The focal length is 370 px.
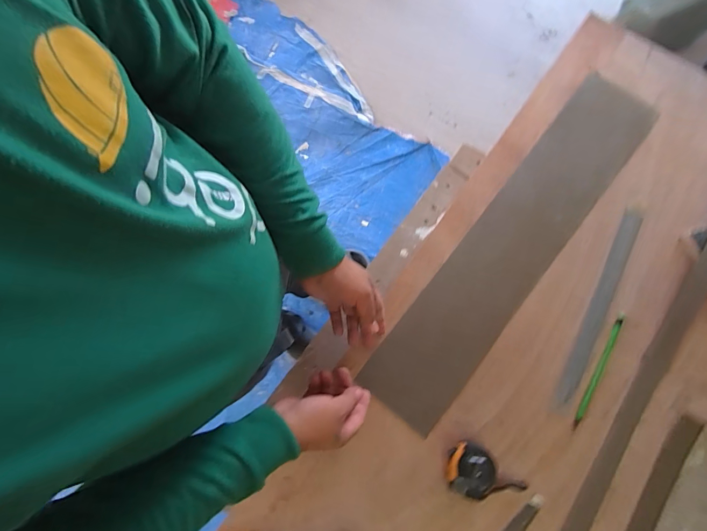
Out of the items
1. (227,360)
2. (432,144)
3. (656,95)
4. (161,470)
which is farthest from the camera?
(432,144)

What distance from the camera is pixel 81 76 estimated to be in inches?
6.95

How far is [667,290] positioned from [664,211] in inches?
4.47

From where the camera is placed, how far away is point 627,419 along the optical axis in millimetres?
515

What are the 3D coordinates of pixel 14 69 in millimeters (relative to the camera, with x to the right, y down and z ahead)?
(-137, -79, 151)

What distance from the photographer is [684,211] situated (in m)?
0.543

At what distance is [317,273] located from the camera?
0.453 metres

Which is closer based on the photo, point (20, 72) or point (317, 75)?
point (20, 72)

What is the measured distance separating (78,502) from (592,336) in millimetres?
626

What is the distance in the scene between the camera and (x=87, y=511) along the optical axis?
0.310 meters

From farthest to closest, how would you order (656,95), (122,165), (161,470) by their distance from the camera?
(656,95) > (161,470) > (122,165)

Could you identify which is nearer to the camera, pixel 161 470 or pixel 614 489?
pixel 161 470

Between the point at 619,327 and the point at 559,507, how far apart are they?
0.853ft

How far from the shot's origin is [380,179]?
4.722 ft

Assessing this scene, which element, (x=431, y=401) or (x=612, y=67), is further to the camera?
(x=612, y=67)

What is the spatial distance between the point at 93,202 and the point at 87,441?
12.5 cm

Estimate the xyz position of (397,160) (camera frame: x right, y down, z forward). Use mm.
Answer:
(172, -406, 1442)

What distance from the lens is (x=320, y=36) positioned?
1.564m

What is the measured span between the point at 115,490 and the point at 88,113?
32.5 cm

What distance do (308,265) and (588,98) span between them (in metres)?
0.538

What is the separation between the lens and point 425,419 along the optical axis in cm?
52.2

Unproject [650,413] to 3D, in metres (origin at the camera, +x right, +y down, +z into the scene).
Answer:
(0.412, 0.205, 0.515)

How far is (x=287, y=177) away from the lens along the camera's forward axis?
1.305 ft
